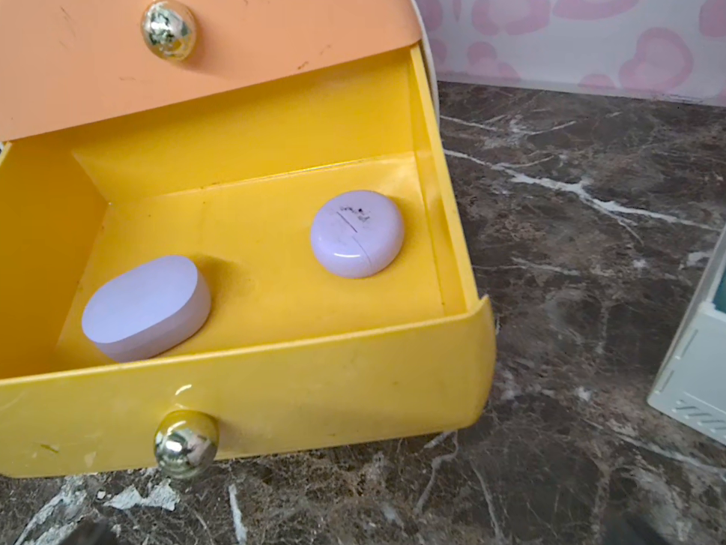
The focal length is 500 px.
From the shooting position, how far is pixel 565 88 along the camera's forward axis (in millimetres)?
489

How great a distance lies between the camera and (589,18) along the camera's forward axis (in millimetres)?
468

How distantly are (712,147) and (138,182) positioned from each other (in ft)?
1.427

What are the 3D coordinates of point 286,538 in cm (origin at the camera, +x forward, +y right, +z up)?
(28.6, -4.4, -14.0)

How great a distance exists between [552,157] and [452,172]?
3.32 inches

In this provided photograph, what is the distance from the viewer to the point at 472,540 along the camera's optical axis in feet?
0.890

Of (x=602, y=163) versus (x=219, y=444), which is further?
(x=602, y=163)

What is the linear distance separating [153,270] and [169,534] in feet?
0.497

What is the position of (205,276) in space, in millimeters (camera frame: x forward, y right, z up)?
(277, -87, -2)

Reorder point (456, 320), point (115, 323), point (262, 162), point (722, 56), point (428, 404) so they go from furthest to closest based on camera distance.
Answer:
point (722, 56), point (262, 162), point (115, 323), point (428, 404), point (456, 320)

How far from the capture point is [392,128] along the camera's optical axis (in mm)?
293

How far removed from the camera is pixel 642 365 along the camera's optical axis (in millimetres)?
313

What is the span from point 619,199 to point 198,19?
32.6 cm

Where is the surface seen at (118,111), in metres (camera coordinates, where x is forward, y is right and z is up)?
(0.241, -0.119, 0.073)

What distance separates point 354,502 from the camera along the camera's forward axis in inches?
11.49

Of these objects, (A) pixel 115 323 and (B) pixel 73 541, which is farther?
(A) pixel 115 323

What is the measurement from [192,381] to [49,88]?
0.158 m

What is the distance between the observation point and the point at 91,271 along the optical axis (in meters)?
0.292

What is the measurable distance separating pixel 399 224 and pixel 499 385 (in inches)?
5.00

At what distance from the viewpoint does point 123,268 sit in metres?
0.289

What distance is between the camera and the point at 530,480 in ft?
0.932

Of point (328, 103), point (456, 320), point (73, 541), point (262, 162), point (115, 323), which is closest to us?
point (73, 541)

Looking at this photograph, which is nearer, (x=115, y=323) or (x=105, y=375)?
(x=105, y=375)
